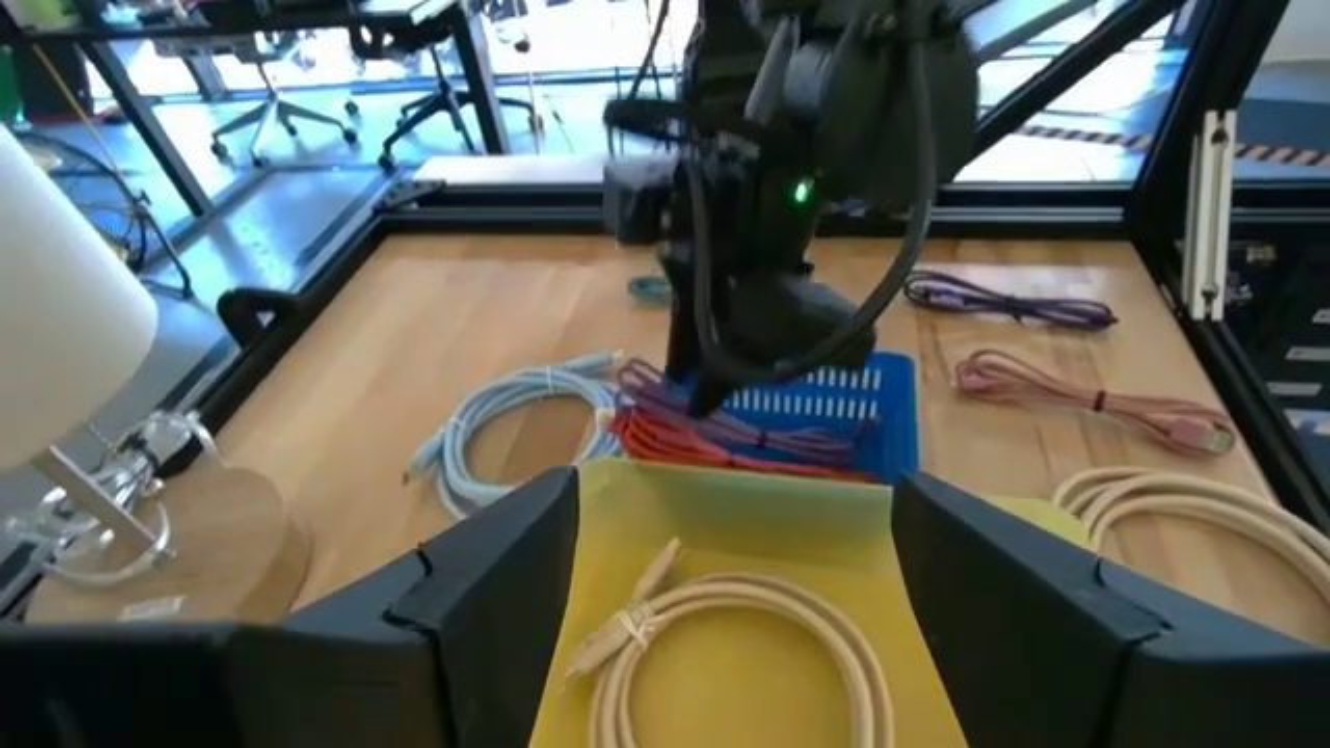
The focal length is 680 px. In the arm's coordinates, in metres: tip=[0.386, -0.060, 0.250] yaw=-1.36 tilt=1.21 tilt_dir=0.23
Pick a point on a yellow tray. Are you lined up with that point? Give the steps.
Yellow tray: at (736, 686)
Spot straight below the gripper: below the image
Offset right in the image ≈ 0.005 m
Offset up in the image ≈ 0.087 m
Image right, in the arm's axes = (cos(yaw), sin(yaw)) = (cos(-1.36), sin(-1.36)) = (0.209, -0.978)
Image up, in the arm's axes = (-sin(yaw), cos(yaw)) = (0.978, 0.209)
Move = offset right * image right + offset up * image up = 0.005 * (0.209, -0.978) + 0.087 * (0.978, 0.209) = (0.086, 0.013) m
Target = tip + move = (0.386, -0.060) + (0.086, 0.013) = (0.472, -0.047) m
Distance to move = sqrt(0.086^2 + 0.013^2) = 0.087 m
Lined up (within 0.02 m)? 0.087 >= 0.02, so no
